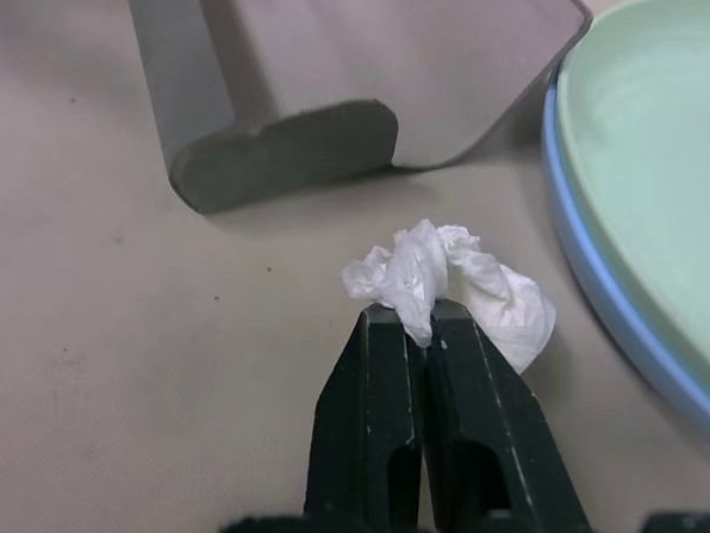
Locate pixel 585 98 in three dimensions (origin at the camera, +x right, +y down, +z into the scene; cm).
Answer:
(7.1, -5.2, 14.4)

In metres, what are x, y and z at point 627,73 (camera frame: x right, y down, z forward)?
(0.092, -0.065, 0.157)

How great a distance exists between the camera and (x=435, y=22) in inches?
6.20

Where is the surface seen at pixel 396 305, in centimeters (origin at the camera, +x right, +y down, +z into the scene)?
(0.7, 0.7, 8.7)

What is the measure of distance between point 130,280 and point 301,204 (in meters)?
0.05

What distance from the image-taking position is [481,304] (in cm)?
9.6

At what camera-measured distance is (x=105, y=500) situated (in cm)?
8.5

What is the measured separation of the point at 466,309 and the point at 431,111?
75mm

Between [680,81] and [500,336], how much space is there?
0.14 meters

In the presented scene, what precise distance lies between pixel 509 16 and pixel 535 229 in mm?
59

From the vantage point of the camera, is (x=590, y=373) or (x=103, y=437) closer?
(x=103, y=437)

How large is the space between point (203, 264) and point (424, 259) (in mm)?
54

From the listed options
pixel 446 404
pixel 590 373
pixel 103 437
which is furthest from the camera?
pixel 590 373

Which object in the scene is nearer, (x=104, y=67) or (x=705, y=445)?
(x=705, y=445)

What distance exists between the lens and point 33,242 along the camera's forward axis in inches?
4.24

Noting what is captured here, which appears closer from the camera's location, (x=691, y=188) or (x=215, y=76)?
(x=215, y=76)

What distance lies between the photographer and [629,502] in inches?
3.90

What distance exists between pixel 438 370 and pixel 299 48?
11.9 cm

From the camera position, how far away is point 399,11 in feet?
0.54

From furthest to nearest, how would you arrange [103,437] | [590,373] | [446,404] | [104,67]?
[104,67] → [590,373] → [103,437] → [446,404]

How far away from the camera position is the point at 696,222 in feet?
0.46

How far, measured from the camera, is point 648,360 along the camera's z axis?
0.10m

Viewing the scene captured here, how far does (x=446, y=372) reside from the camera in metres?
0.07
